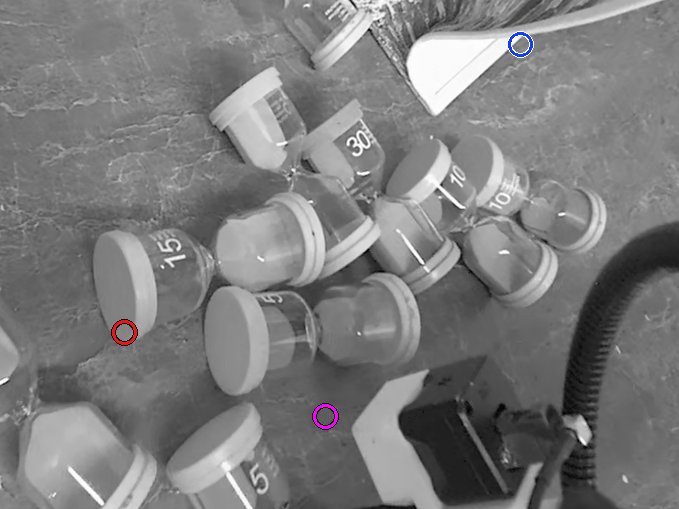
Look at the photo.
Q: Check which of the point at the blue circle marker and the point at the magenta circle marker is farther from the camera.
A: the point at the blue circle marker
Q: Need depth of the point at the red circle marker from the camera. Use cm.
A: 28.5 centimeters
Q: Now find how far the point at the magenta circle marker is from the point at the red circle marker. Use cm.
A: 12.3 centimeters
